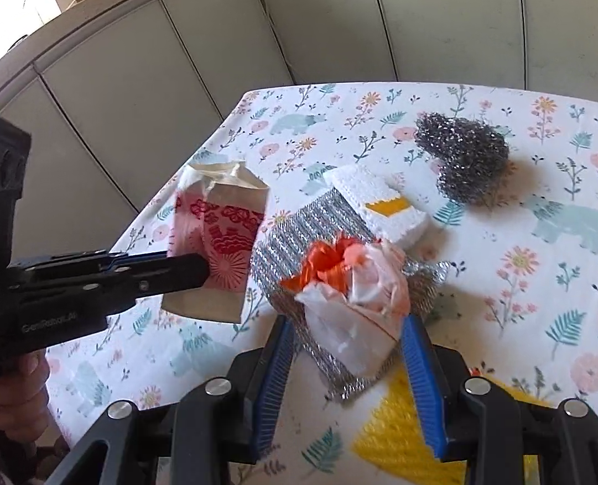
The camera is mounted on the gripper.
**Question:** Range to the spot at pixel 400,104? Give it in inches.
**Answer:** About 11.9 inches.

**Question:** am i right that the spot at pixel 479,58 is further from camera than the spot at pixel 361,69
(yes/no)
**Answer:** No.

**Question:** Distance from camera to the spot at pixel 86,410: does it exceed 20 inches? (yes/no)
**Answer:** No.

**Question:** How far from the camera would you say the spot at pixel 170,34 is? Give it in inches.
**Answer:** About 27.1 inches.

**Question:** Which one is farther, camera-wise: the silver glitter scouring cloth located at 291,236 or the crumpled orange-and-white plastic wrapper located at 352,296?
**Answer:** The silver glitter scouring cloth.

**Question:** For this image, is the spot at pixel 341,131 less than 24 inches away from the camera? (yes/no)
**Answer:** Yes.

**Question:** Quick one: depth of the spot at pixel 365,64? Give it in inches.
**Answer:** About 37.2 inches.

